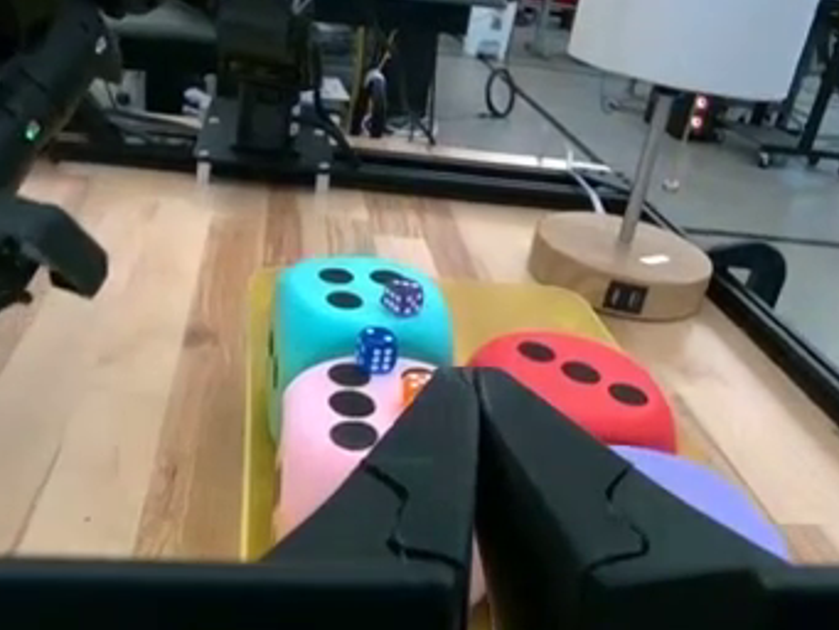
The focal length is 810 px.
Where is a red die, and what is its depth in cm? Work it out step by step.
Position in the image: (576, 372)
Edges: (505, 334), (675, 434)
Span in the image = sqrt((675 - 505)^2 + (434 - 334)^2) = 197 px
Actual span ≈ 8.3 cm
Depth = focal length * actual span / span in the image = 810 * 8.3 / 197 = 34.1 cm
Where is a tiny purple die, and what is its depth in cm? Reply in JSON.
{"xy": [402, 291], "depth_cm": 37.3}
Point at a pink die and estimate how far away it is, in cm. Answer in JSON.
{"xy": [340, 404], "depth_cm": 29.8}
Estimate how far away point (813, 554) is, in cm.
38.5
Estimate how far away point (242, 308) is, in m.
0.52
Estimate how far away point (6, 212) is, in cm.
32.5
